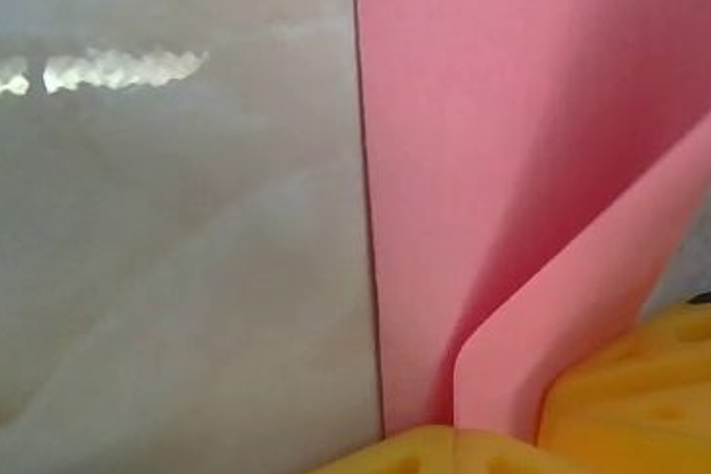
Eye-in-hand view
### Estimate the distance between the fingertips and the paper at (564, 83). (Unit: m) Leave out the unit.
0.050

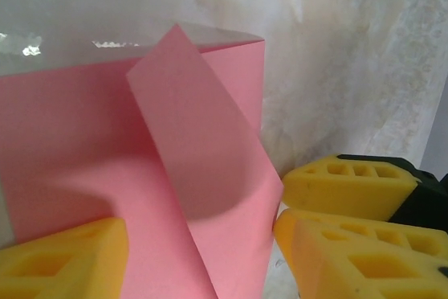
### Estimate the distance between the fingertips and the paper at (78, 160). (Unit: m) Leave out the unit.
0.043

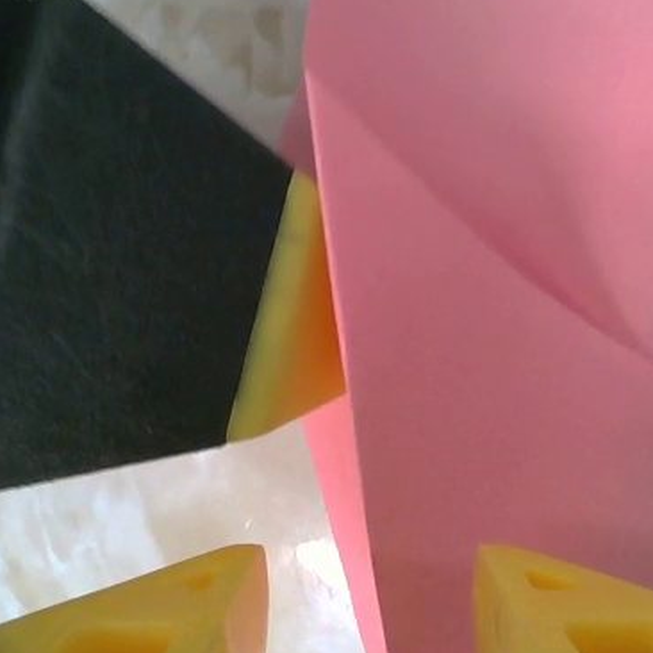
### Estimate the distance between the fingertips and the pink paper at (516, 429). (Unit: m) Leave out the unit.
0.028

